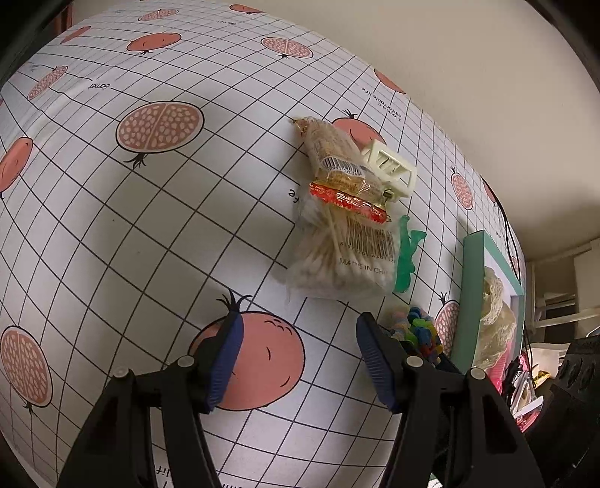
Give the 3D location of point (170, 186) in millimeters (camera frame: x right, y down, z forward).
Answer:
(-82, -46, 127)

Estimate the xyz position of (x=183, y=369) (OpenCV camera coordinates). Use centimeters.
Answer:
(-4.1, 3.9, 6.7)

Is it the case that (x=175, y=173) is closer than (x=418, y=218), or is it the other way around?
(x=175, y=173)

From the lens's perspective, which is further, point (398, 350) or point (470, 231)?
point (470, 231)

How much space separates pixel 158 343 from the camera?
0.11 meters

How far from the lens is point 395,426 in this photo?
149 millimetres

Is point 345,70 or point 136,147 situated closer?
point 136,147

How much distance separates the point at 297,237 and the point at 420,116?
1.034ft

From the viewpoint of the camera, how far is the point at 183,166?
0.13m

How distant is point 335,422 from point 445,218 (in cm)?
24.2

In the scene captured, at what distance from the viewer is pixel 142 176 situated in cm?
12.0

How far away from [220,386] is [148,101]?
8.29 inches

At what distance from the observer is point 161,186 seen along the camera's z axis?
0.12m

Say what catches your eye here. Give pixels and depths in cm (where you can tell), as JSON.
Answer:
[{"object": "tabletop", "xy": [131, 225], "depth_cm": 11.2}, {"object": "clear bag", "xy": [338, 243]}]

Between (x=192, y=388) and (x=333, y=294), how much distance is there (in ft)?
0.27

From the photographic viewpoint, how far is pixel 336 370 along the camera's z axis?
0.14 metres

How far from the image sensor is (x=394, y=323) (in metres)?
0.17

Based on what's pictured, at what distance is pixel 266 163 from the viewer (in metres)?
0.16
